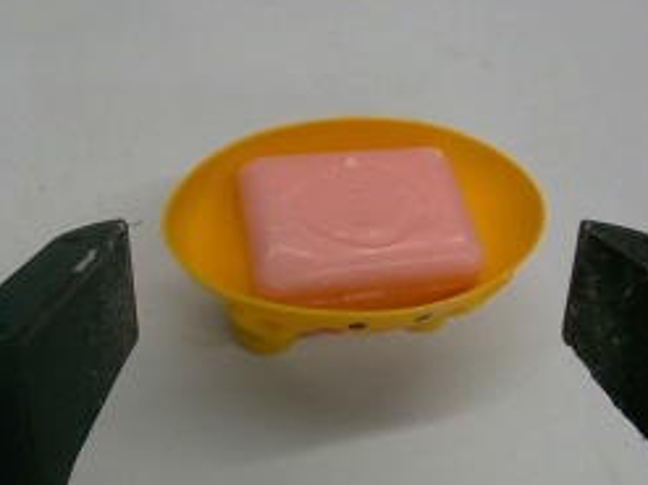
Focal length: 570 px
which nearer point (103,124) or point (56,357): Point (56,357).
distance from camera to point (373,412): 209 millimetres.
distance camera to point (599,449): 217 millimetres.
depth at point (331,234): 179 millimetres.
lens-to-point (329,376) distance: 213 millimetres.
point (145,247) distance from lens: 227 millimetres.
